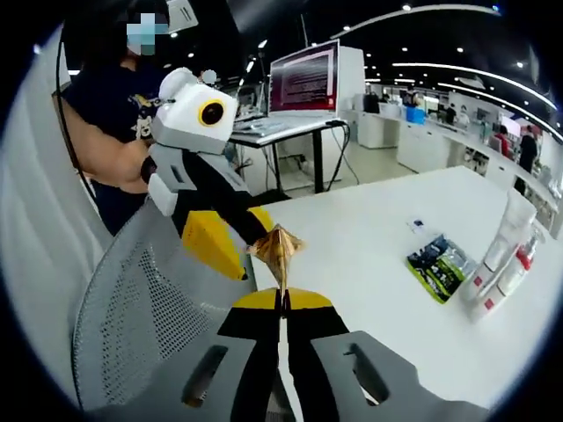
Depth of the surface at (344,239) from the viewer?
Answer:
~0.34 m.
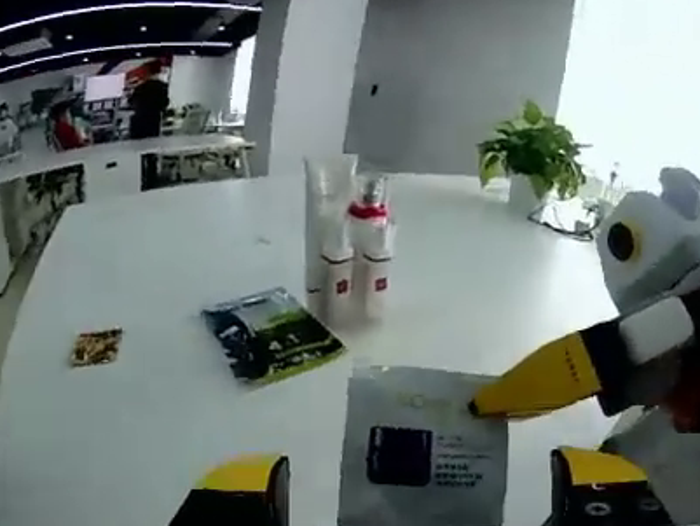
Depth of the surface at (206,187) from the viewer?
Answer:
~1.02 m.
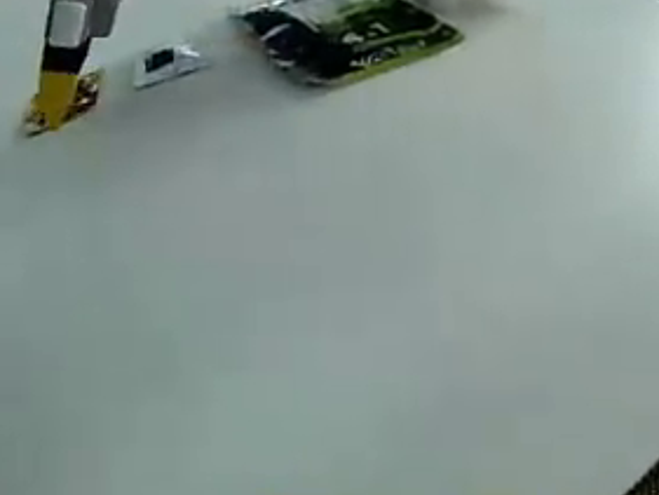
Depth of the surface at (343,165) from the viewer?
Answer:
~0.24 m.
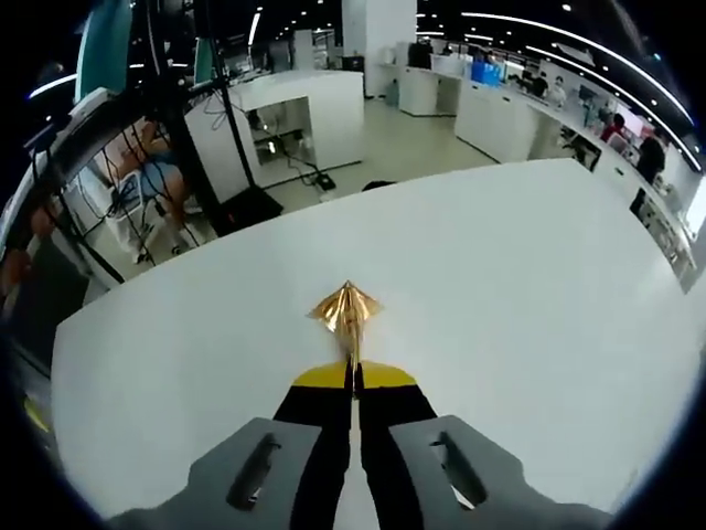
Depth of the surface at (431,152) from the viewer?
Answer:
~1.97 m.
